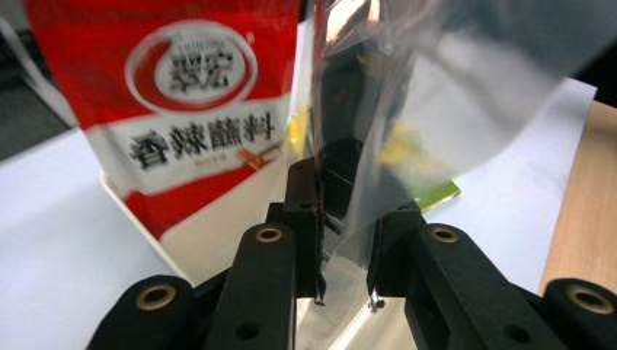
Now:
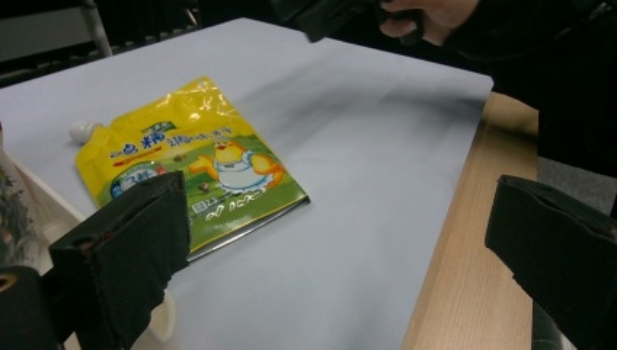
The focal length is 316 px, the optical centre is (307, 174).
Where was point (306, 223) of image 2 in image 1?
[459, 210]
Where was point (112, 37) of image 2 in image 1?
out of view
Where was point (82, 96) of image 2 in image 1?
hidden
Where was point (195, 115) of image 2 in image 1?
hidden
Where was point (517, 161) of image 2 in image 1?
[612, 171]
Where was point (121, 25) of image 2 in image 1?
out of view
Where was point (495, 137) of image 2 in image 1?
[593, 147]
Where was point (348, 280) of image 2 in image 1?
[496, 253]
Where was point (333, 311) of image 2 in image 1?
hidden
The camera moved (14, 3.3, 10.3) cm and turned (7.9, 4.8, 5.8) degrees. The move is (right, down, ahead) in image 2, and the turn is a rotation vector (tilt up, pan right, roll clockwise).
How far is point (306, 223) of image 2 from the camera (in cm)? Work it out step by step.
Same point in image 1: (459, 210)
Lens distortion: small
Without the rotation = (459, 210) rotated by (-7.9, -4.8, -5.8) degrees = (435, 239)
Disparity in x = 435 - 306 = 129 px
Pixels from centre = 435 - 307 = 128 px
Depth = (focal length * move right - pixels from centre * move ahead) / disparity = (316 * 14 - 128 * 10.3) / 129 = (4424 - 1318.4) / 129 = 3105.6 / 129 = 24.1 cm
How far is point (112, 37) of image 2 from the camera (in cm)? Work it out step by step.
Same point in image 1: out of view, so can't triangulate
Depth ~ 205.2 cm
